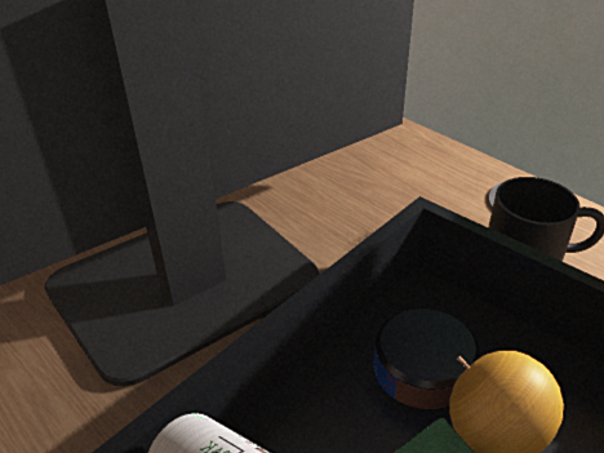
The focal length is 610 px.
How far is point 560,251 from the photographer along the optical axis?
56.3cm

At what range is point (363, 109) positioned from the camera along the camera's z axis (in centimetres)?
62.5

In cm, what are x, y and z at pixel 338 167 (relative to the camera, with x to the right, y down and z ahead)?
(4.7, -7.4, 76.3)

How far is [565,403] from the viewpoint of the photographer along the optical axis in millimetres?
473

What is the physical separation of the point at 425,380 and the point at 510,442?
10.2cm

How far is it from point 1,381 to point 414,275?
0.374 meters

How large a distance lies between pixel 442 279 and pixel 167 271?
10.27 inches

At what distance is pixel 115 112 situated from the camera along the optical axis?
0.468 m

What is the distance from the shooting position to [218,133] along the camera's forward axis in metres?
0.533

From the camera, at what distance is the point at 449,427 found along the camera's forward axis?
389 millimetres

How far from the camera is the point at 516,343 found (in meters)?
0.524

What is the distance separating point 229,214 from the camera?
672 millimetres

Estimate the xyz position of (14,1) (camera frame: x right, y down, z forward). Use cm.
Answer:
(-17.3, -13.6, 39.4)
